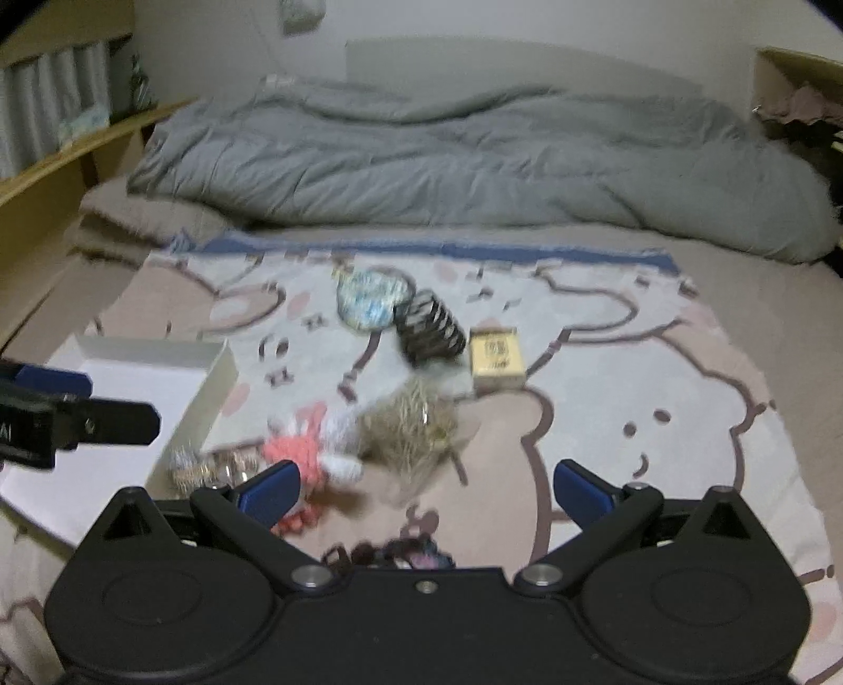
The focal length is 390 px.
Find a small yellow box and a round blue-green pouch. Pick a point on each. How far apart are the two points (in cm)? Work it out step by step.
Small yellow box: at (495, 359), depth ≈ 39.0 cm
Round blue-green pouch: at (371, 294), depth ≈ 46.6 cm
Offset in the image plane ≈ 15.7 cm
Depth offset = 46.6 − 39.0 = 7.6 cm
Distance = √(offset in the image plane² + depth offset²) = √(15.7² + 7.6²) = 17.4 cm
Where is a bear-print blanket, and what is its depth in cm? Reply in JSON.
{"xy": [658, 400], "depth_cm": 35.8}
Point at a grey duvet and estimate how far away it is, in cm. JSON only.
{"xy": [474, 157], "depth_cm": 71.5}
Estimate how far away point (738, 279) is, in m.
0.554
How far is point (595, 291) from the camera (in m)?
0.499
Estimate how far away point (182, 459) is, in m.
0.288
